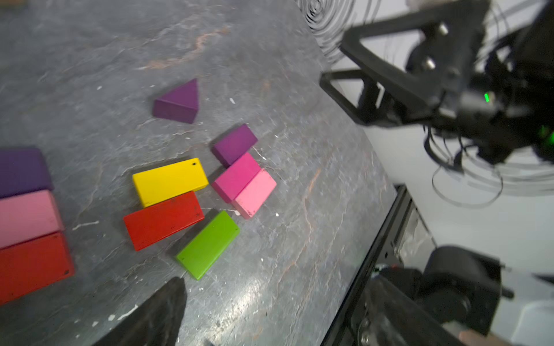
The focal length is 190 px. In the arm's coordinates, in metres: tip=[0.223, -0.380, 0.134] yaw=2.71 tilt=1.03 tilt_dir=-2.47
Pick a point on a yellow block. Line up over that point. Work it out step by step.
Yellow block: pixel (162, 183)
Spot straight below the gripper: (200, 275)
Gap right in the image ≈ -0.045 m
Gap up in the image ≈ 0.075 m
Image right, in the arm's axes = (cos(yaw), sin(yaw)) = (cos(2.71), sin(2.71)) = (-0.908, 0.418)
Image up, in the arm's axes = (-sin(yaw), cos(yaw)) = (-0.418, -0.908)
Move = gap right * image right + gap up * image up = -0.045 * (-0.908, 0.418) + 0.075 * (-0.418, -0.908) = (0.010, -0.087) m
Target = tip + move = (0.223, -0.380) + (0.010, -0.087) = (0.233, -0.467) m
Length of the move = sqrt(0.010^2 + (-0.087)^2) = 0.088 m
Lined up before moving (within 0.02 m)? 0.088 >= 0.02, so no
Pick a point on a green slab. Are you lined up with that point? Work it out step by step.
Green slab: pixel (202, 251)
Spot straight below the gripper: (200, 275)
Gap right in the image ≈ 0.000 m
Gap up in the image ≈ 0.019 m
Image right, in the arm's axes = (cos(yaw), sin(yaw)) = (cos(2.71), sin(2.71)) = (-0.908, 0.418)
Image up, in the arm's axes = (-sin(yaw), cos(yaw)) = (-0.418, -0.908)
Move = gap right * image right + gap up * image up = 0.000 * (-0.908, 0.418) + 0.019 * (-0.418, -0.908) = (-0.008, -0.017) m
Target = tip + move = (0.223, -0.380) + (-0.008, -0.017) = (0.215, -0.397) m
Length of the move = sqrt((-0.008)^2 + (-0.017)^2) = 0.019 m
Lined up (within 0.02 m)? 0.019 < 0.02, so yes
